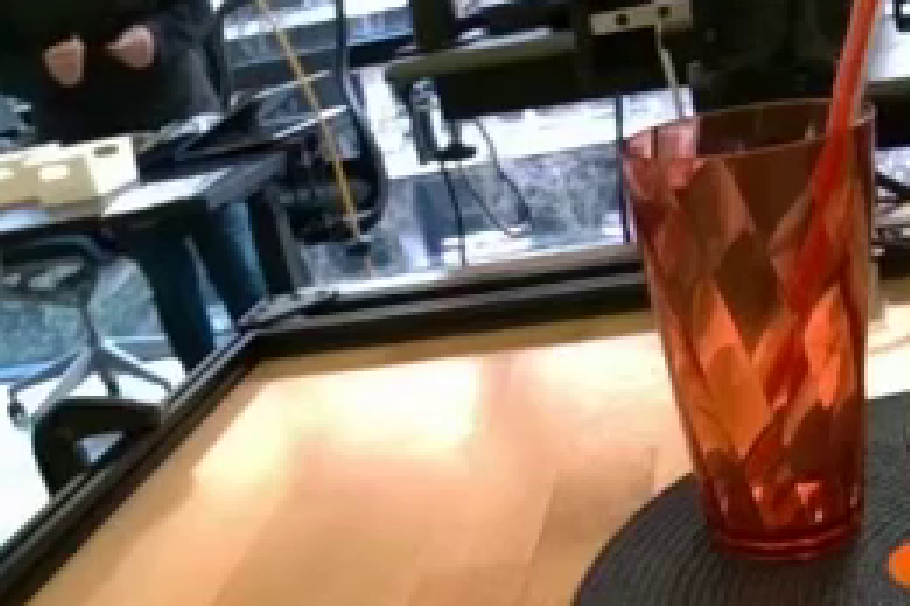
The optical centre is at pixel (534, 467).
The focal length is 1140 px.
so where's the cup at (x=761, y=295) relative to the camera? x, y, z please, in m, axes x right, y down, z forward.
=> (0.081, -0.061, 0.406)
